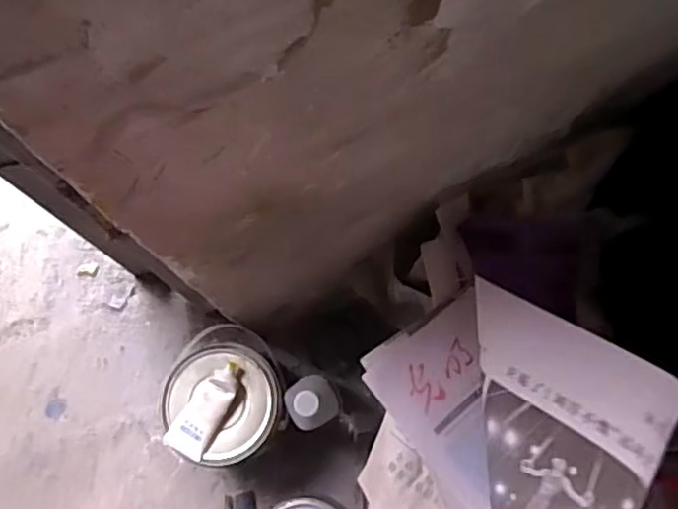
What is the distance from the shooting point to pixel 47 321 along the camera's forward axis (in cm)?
112.6

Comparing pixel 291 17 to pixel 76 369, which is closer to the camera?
pixel 291 17

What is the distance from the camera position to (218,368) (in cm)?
87.9

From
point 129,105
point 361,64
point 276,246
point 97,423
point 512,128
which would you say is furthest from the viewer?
point 97,423

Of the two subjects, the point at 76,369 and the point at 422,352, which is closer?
the point at 422,352

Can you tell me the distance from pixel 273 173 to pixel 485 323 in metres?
0.243

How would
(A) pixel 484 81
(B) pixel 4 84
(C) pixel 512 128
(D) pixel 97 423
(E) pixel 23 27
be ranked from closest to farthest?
(E) pixel 23 27 < (B) pixel 4 84 < (A) pixel 484 81 < (C) pixel 512 128 < (D) pixel 97 423

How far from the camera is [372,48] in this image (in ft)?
1.189

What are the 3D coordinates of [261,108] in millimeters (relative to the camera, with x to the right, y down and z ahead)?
(-45, -85, 383)

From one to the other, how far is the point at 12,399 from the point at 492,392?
85.7cm

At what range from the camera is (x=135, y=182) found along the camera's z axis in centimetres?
41.2

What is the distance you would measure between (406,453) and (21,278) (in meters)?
0.825

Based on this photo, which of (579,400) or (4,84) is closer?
(4,84)

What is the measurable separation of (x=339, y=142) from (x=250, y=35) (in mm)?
160

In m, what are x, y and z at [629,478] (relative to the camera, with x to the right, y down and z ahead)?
(0.203, 0.157, 0.451)

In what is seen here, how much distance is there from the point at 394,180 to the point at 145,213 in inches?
8.67

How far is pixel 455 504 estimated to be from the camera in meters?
0.610

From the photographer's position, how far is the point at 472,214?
2.186 feet

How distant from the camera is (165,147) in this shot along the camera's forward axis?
38.7 centimetres

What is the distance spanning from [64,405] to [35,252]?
286 millimetres

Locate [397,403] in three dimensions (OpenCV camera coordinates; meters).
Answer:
(0.057, 0.145, 0.634)

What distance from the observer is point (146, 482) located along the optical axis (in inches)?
41.25

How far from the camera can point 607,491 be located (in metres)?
0.466
